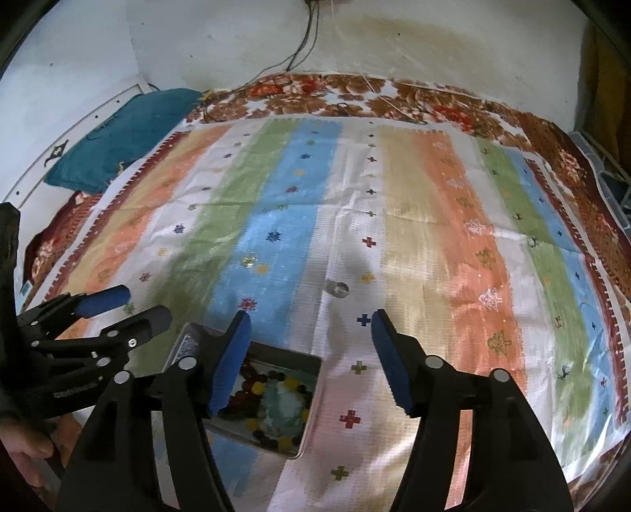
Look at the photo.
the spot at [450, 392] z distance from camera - 0.061 m.
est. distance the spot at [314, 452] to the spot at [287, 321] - 0.154 m.
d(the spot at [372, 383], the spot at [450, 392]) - 0.185 m.
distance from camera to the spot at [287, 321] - 0.279 m.
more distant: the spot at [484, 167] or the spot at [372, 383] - The spot at [484, 167].
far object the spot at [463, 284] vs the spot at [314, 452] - The spot at [463, 284].
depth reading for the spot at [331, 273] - 0.313 m.
